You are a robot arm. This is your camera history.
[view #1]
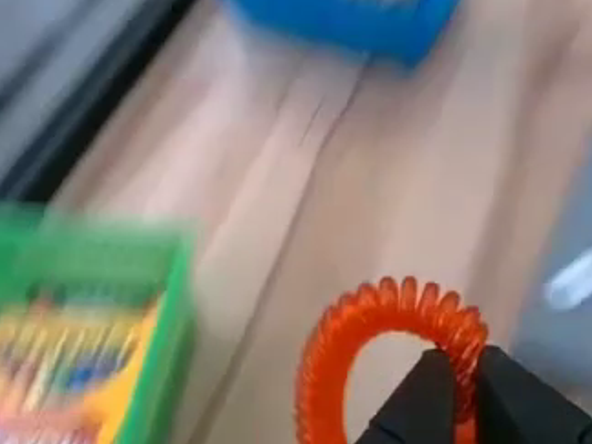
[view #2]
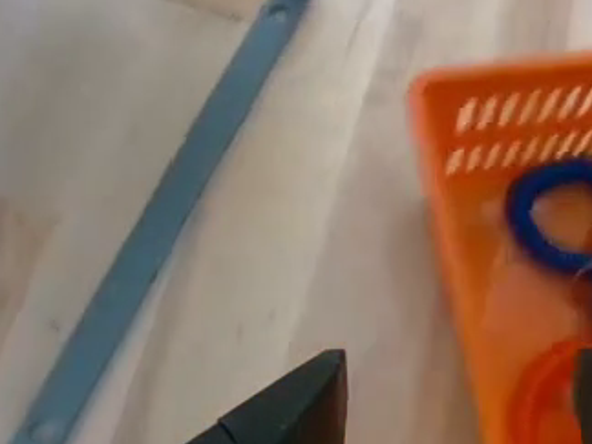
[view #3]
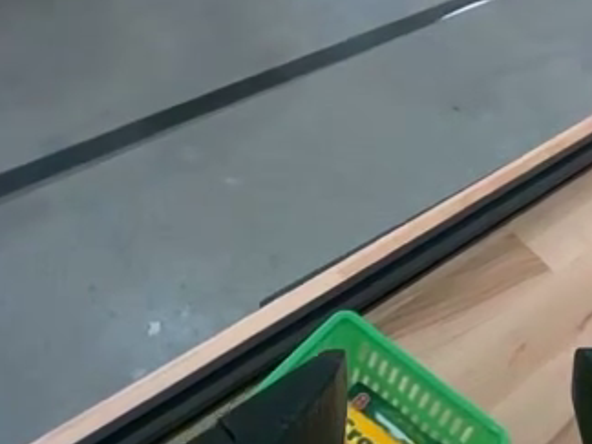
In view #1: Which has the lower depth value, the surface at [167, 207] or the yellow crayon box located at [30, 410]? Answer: the yellow crayon box located at [30, 410]
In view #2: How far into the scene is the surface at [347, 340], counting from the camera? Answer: 20.3cm
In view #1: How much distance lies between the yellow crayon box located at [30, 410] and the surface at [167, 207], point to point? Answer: 12.4cm
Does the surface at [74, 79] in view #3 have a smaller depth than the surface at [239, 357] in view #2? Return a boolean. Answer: false
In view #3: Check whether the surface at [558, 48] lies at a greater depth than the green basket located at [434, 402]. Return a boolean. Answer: true
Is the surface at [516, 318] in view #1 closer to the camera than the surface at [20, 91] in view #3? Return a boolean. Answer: true
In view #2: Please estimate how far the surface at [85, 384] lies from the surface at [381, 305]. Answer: 10.0cm
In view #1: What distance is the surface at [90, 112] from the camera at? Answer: 37.2cm
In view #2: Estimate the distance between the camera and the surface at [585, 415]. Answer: 9.2cm
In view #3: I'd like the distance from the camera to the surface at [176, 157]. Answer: 164.4cm
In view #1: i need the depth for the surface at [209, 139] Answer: 35.5cm
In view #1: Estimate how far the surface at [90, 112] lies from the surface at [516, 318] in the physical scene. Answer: 26.6cm
